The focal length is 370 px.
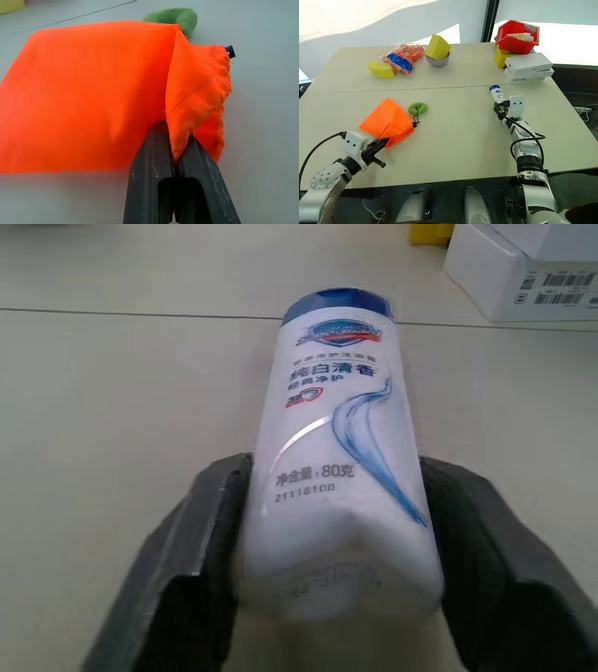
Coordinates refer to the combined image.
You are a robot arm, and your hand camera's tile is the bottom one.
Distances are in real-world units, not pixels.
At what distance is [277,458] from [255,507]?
1.2 cm

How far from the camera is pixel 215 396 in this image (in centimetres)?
14.4

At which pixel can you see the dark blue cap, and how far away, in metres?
(338,301), 0.133 metres

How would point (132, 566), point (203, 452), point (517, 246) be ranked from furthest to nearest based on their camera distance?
point (517, 246) > point (203, 452) > point (132, 566)

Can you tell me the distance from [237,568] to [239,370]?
0.340 ft

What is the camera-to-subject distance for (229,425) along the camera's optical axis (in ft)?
0.425

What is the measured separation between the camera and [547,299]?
0.616 ft

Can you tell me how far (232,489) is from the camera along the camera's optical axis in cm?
7.9

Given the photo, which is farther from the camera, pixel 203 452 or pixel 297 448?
pixel 203 452

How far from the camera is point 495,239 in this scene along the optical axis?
181 mm

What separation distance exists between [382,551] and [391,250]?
27.6cm

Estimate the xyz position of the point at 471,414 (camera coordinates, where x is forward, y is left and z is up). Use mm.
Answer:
(133, -64, 12)

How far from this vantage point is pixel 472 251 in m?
0.199

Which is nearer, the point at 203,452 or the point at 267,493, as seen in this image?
the point at 267,493

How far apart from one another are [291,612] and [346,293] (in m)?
0.113

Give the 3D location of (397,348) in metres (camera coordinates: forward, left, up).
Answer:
(0.128, -0.036, 0.034)

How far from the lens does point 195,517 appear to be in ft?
0.225

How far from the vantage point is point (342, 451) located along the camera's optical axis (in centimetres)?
7.6
